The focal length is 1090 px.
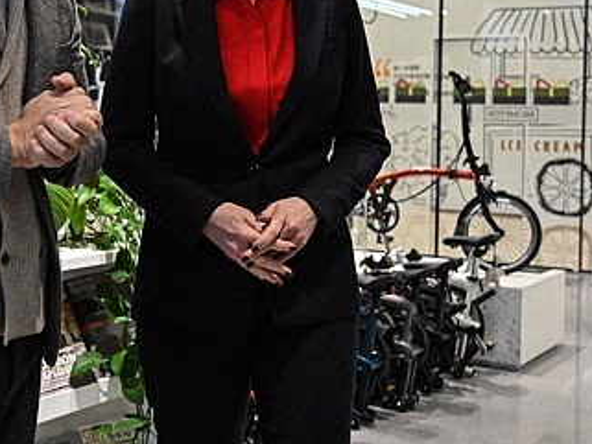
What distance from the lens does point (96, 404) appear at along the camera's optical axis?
10.4ft

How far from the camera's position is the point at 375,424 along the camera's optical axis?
4.53 metres

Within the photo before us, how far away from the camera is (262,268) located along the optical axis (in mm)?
1662

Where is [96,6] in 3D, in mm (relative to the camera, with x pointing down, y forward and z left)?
(-2479, 12495, 2282)

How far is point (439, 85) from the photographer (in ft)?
33.0

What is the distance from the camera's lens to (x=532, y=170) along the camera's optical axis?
958cm

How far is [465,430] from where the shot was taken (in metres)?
4.45

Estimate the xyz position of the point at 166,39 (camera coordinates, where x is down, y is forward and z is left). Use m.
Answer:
(-0.29, 1.75, 0.21)

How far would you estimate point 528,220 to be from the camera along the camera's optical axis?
8.91 meters

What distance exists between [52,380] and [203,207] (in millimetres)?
1519

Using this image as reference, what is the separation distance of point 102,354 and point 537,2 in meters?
7.27

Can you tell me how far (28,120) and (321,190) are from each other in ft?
1.78

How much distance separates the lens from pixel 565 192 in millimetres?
9387

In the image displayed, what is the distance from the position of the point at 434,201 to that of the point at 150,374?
852cm

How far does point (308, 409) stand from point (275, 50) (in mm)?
584

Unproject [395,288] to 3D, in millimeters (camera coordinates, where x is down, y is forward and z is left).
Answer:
(305, 5036, -461)

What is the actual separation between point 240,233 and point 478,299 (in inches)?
155

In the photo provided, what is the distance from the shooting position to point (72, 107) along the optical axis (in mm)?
1358
